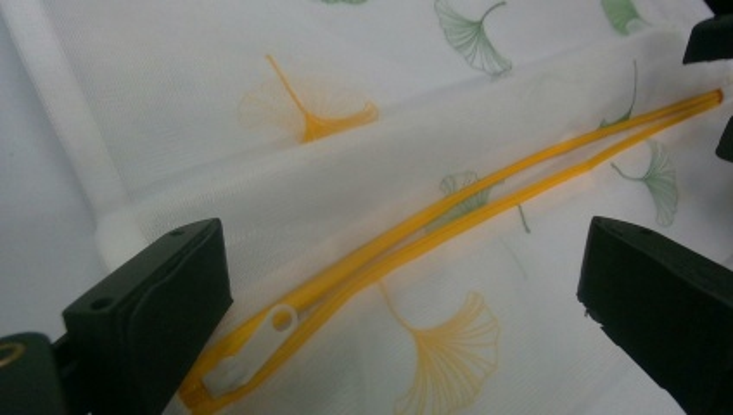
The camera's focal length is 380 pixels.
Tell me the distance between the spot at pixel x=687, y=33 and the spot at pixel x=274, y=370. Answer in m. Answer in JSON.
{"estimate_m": 0.37}
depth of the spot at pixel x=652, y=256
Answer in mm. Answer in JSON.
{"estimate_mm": 72}
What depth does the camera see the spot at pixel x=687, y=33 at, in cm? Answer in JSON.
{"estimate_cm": 29}
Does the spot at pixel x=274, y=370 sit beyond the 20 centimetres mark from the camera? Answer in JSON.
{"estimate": false}
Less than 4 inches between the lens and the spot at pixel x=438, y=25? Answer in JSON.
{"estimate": false}
